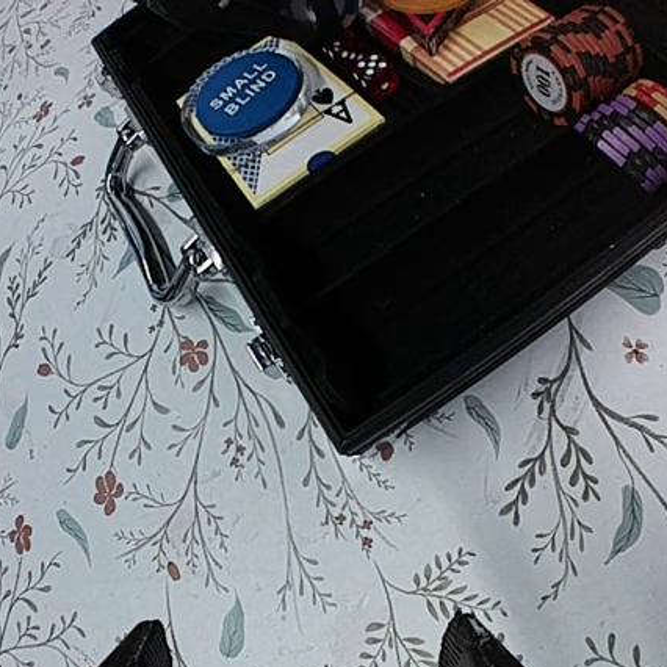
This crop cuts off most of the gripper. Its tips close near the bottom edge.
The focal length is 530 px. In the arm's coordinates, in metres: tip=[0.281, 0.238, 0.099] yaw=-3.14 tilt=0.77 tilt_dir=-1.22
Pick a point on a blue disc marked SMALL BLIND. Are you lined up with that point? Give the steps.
Blue disc marked SMALL BLIND: pixel (249, 94)
Going straight down, the gripper lands at: (386, 585)
Gap right in the image: about -0.038 m
Gap up in the image: about 0.193 m
Image right, in the arm's axes = (cos(yaw), sin(yaw)) = (cos(-3.14), sin(-3.14)) = (-1.000, -0.002)
Image up, in the arm's axes = (-sin(yaw), cos(yaw)) = (0.002, -1.000)
Move = gap right * image right + gap up * image up = -0.038 * (-1.000, -0.002) + 0.193 * (0.002, -1.000) = (0.038, -0.193) m
Goal = tip + move = (0.281, 0.238) + (0.038, -0.193) = (0.319, 0.045) m
Length of the move = sqrt(0.038^2 + (-0.193)^2) = 0.197 m
Lined up (within 0.02 m)? 0.197 >= 0.02, so no
